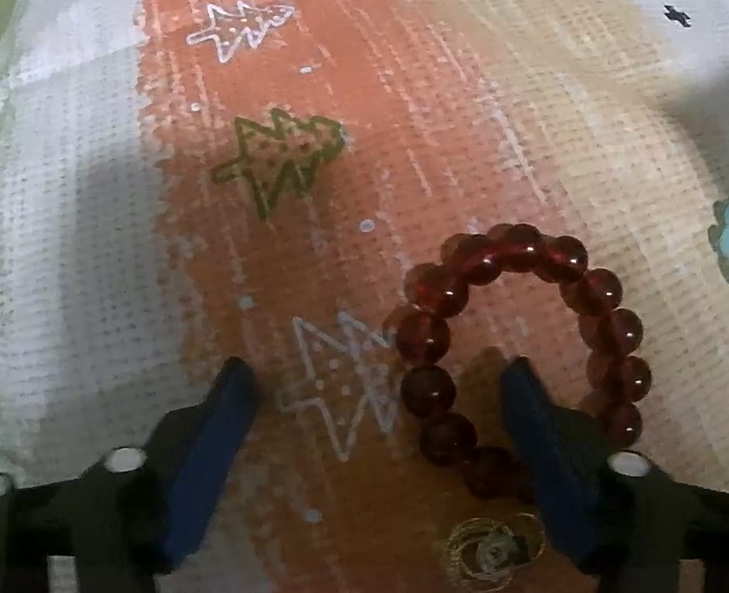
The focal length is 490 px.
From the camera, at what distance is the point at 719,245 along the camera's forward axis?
13.0cm

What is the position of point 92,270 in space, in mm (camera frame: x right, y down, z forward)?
(-81, -6, 129)

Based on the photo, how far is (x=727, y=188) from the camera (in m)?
0.137

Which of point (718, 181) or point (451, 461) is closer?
point (451, 461)

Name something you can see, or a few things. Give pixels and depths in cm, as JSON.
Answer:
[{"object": "small charm", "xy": [491, 553], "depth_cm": 10.5}, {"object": "cloth", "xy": [448, 60], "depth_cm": 15.3}]

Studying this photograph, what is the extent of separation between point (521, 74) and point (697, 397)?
122mm

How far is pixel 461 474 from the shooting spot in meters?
0.112

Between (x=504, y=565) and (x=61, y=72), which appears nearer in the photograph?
(x=504, y=565)

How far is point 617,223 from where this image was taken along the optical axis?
0.133m

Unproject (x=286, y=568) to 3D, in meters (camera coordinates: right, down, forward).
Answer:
(-0.019, 0.066, 0.104)

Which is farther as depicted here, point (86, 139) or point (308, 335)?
point (86, 139)

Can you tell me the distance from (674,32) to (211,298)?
218 mm

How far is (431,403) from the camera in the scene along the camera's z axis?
11.4cm

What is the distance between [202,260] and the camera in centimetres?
13.0

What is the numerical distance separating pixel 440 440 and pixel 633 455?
0.047 meters

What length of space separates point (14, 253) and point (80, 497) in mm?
105

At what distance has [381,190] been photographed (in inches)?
5.37

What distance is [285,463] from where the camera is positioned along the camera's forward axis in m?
0.113
